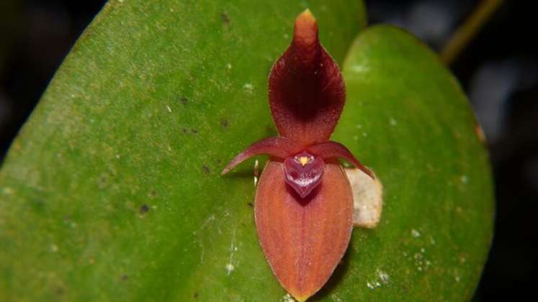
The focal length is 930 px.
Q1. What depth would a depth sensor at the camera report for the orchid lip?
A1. 0.056 m

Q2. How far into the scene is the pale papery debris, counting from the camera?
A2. 0.061 m

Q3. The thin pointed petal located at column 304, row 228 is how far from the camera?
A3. 0.055 m

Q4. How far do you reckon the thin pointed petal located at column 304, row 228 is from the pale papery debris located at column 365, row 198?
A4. 0.007 m

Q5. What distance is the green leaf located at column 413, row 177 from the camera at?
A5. 0.063 m

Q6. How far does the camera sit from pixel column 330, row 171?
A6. 0.057 m

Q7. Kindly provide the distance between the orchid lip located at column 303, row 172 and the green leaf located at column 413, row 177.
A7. 0.011 m

